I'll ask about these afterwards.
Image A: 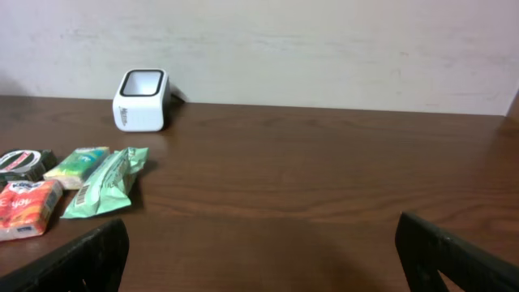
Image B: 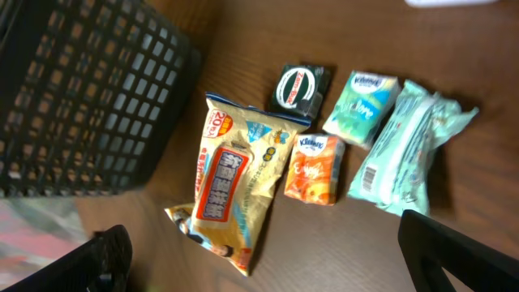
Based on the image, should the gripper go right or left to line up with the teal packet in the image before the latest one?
left
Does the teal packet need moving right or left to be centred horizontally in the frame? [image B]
left
